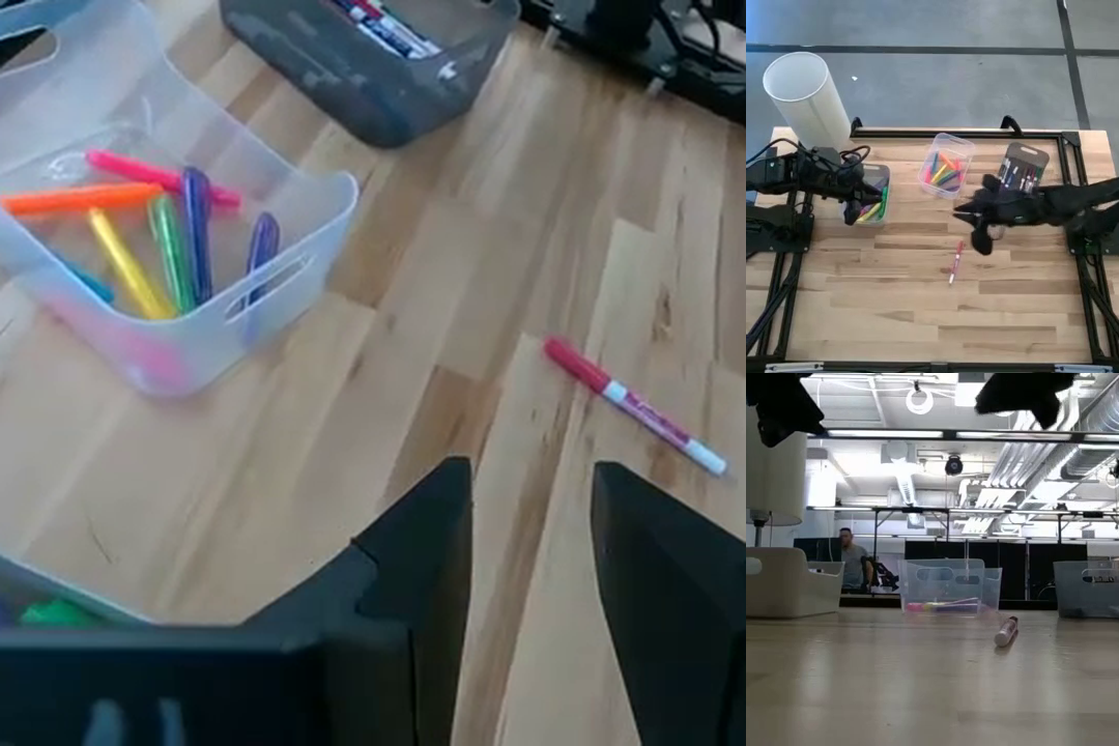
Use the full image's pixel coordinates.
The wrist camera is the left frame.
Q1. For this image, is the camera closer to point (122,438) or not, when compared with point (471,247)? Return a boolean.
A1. true

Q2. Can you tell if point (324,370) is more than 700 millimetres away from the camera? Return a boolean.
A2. false

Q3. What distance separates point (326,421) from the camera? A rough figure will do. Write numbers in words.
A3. three hundred sixty-nine millimetres

